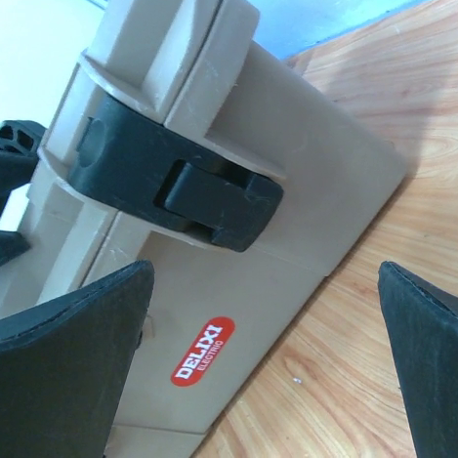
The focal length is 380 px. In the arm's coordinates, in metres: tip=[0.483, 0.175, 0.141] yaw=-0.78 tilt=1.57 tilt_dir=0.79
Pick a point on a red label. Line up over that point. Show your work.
Red label: pixel (217, 331)
Where the gripper would land: (444, 348)
Offset right in the image ≈ -0.147 m
Offset up in the image ≈ 0.043 m
Image right, in the arm's axes = (cos(yaw), sin(yaw)) = (cos(-0.78), sin(-0.78)) = (0.711, -0.703)
Image up, in the arm's axes = (-sin(yaw), cos(yaw)) = (0.703, 0.711)
Move = offset right · image right + offset up · image up = -0.147 · (0.711, -0.703) + 0.043 · (0.703, 0.711) = (-0.074, 0.134) m
Target = tip + move = (0.483, 0.175) + (-0.074, 0.134) = (0.409, 0.309) m
Distance to move = √((-0.074)² + 0.134²) = 0.153 m
Lined up before the move (within 0.02 m)? 0.153 ≥ 0.02, so no
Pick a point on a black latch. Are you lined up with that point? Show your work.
Black latch: pixel (134, 165)
Where the gripper would land: (444, 348)
Offset right in the image ≈ -0.039 m
Offset up in the image ≈ 0.057 m
Image right, in the arm's axes = (cos(yaw), sin(yaw)) = (cos(-0.78), sin(-0.78)) = (0.711, -0.703)
Image up, in the arm's axes = (-sin(yaw), cos(yaw)) = (0.703, 0.711)
Move = offset right · image right + offset up · image up = -0.039 · (0.711, -0.703) + 0.057 · (0.703, 0.711) = (0.012, 0.068) m
Target = tip + move = (0.483, 0.175) + (0.012, 0.068) = (0.495, 0.243) m
Distance to move = √(0.012² + 0.068²) = 0.069 m
Lined up (within 0.02 m)? 0.069 ≥ 0.02, so no
